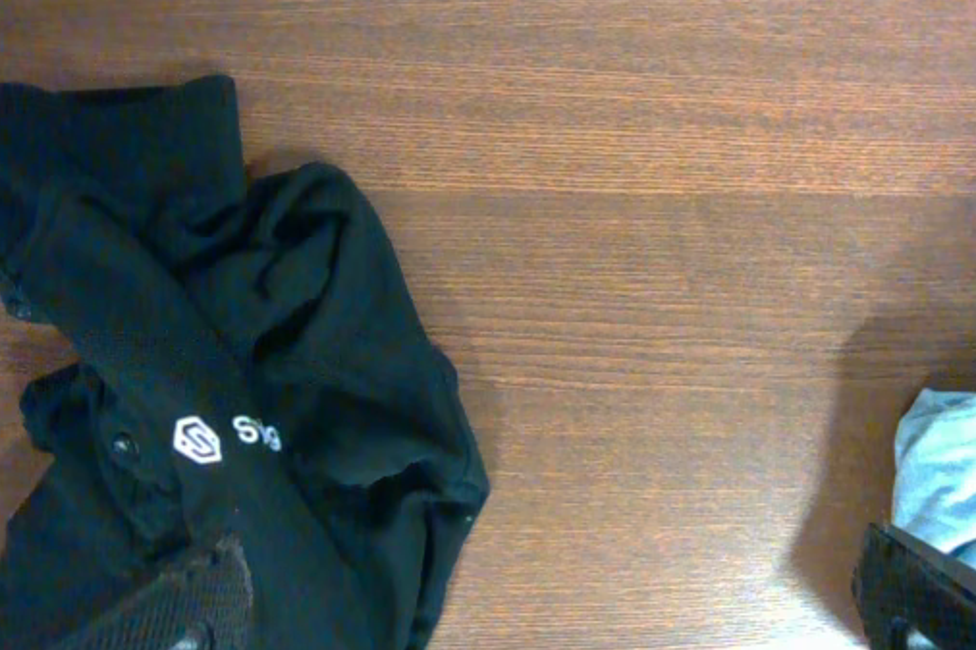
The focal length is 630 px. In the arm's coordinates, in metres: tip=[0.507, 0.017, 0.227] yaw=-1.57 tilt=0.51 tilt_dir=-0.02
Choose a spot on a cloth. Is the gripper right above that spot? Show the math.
Cloth: pixel (253, 413)
Where the gripper would land: (548, 425)
Offset right in the image: about -0.127 m
Offset up in the image: about 0.008 m
Image right, in the arm's axes = (cos(yaw), sin(yaw)) = (cos(-1.57), sin(-1.57)) = (0.001, -1.000)
Image up, in the arm's axes = (-sin(yaw), cos(yaw)) = (1.000, 0.001)
Move = offset right * image right + offset up * image up = -0.127 * (0.001, -1.000) + 0.008 * (1.000, 0.001) = (0.008, 0.127) m
Goal = tip + move = (0.507, 0.017) + (0.008, 0.127) = (0.515, 0.144) m
Distance to move = sqrt(0.008^2 + 0.127^2) = 0.127 m
Lined up (within 0.02 m)? 0.127 >= 0.02, so no
